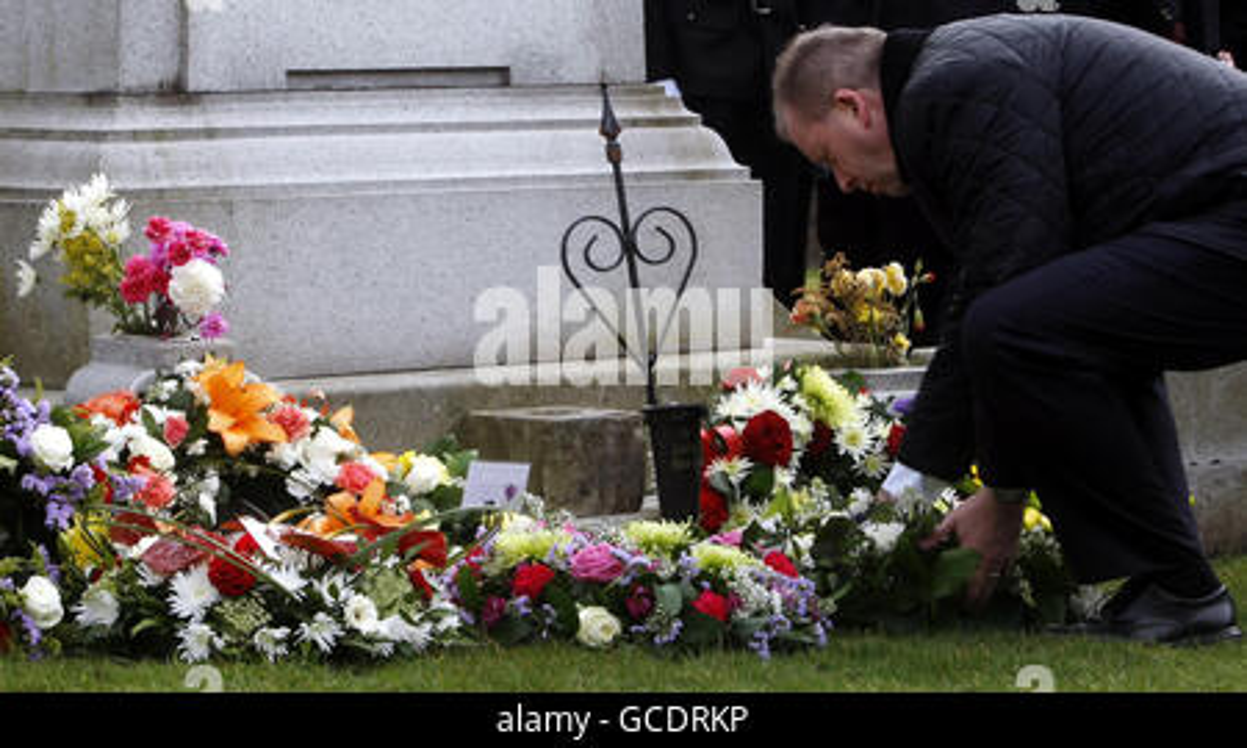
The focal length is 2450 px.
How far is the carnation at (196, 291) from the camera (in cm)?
599.2
